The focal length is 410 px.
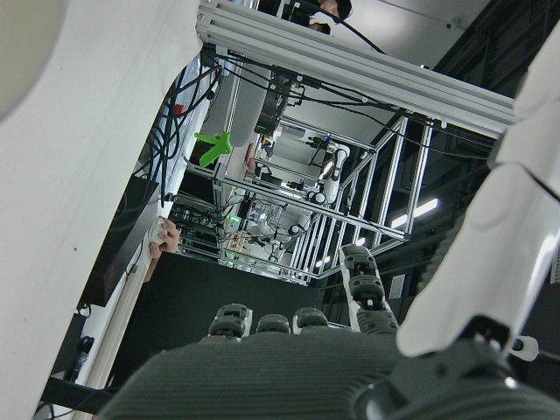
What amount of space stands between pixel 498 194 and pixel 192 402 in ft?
0.243

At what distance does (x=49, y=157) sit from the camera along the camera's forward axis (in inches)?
13.17

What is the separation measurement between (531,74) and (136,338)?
2.494 feet

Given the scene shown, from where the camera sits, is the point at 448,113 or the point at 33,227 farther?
the point at 448,113

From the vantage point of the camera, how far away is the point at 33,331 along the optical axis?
399 mm

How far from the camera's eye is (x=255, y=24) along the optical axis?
595mm

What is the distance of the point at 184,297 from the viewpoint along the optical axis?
760 mm

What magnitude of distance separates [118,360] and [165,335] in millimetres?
92

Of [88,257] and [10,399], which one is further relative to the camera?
[88,257]

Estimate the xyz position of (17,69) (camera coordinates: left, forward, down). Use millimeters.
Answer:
(173, 265, -94)

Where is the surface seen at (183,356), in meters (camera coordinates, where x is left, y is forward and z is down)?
(0.022, 0.092, 0.033)

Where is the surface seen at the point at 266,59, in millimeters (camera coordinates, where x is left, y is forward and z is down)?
(22, 611, -230)

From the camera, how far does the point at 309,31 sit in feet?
1.968

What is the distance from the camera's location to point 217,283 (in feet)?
2.530

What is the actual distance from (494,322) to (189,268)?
746mm

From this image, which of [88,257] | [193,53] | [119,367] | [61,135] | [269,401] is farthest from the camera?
[119,367]

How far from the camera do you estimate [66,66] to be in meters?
0.319

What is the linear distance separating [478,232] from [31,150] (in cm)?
32.6

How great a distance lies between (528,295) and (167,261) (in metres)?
0.768

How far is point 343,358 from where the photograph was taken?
0.090m

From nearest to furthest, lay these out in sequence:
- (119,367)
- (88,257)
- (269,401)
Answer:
(269,401) < (88,257) < (119,367)

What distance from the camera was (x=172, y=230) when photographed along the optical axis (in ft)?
3.658

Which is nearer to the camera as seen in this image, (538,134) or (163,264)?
(538,134)
